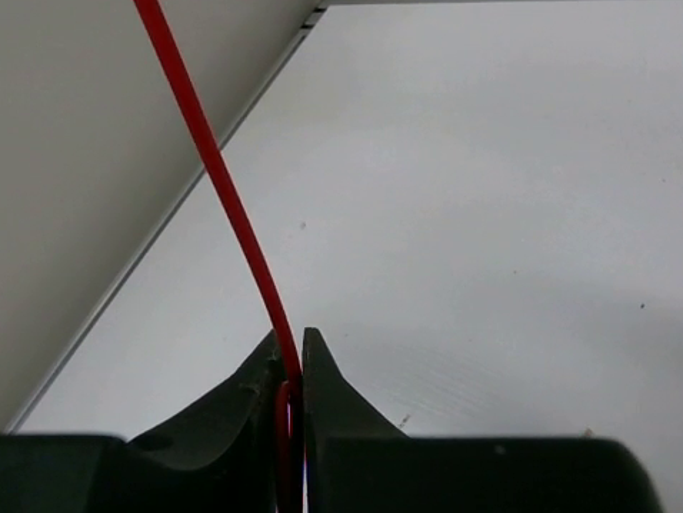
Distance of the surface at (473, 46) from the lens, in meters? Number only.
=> 0.520
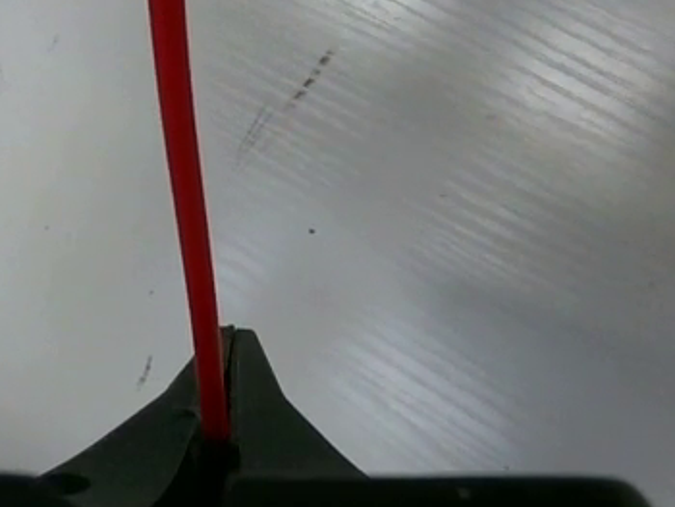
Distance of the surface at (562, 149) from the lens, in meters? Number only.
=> 0.222
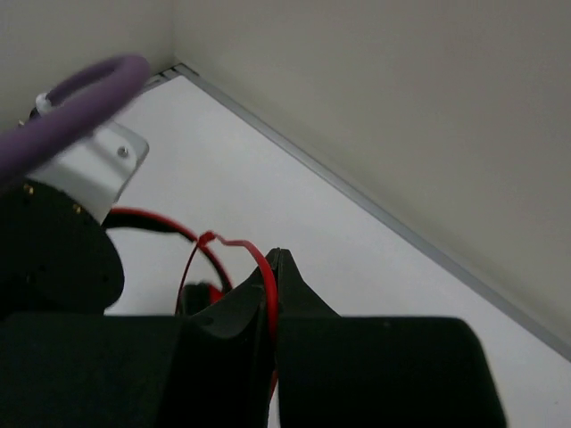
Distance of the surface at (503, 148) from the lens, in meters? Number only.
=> 0.433
